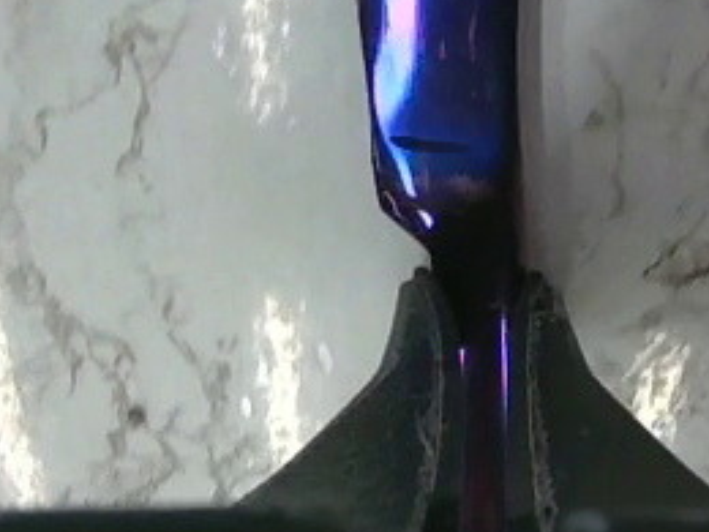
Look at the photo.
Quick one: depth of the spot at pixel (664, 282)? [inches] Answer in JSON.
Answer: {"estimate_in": 5.7}
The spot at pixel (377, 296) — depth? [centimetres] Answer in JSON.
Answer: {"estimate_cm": 15.9}
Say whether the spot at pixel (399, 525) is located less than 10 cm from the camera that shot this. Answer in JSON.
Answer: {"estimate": true}
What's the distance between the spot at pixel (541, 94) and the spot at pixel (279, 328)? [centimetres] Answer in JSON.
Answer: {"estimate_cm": 5.8}
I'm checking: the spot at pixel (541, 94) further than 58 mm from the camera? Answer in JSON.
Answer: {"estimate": true}
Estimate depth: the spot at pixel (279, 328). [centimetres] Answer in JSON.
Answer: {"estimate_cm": 16.7}
